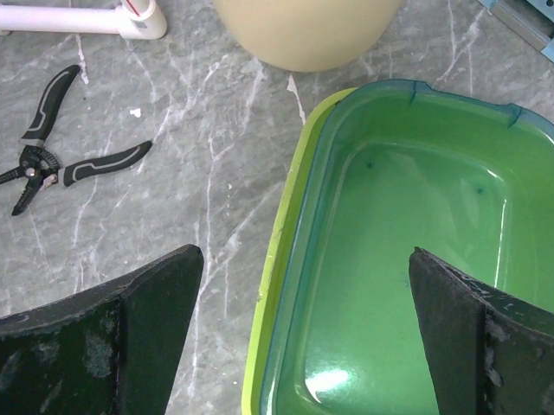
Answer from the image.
In a 1x2 grid whose cells are indexed by increasing x, which cell contains the pliers at (38, 168), column 1 or column 0?
Answer:
Column 0.
Is the pixel column number of the pliers at (38, 168) lower than that of the image's centre column?
Answer:
Yes.
